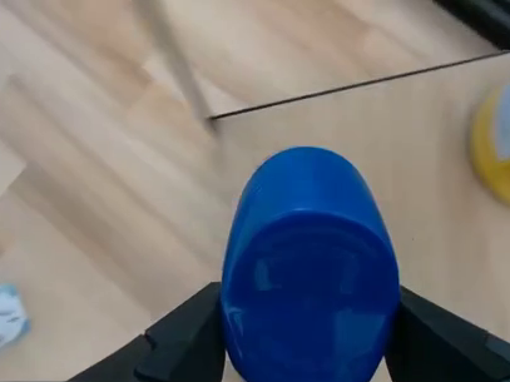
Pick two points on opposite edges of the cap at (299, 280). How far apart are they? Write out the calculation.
Real span ≈ 3.9 cm
Edges: (223, 265), (400, 301)
Span in pixels = √((400 − 223)² + (301 − 265)²) = 181 px
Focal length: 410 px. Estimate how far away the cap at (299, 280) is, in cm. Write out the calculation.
Depth = focal length × real span ÷ span in pixels = 410 × 3.9 ÷ 181 = 8.8 cm
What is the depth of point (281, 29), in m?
0.268
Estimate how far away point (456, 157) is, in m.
0.212
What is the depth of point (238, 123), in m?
0.219
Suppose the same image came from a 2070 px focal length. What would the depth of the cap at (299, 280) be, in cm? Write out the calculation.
Depth = focal length × real span ÷ span in pixels = 2070 × 3.9 ÷ 181 = 44.6 cm
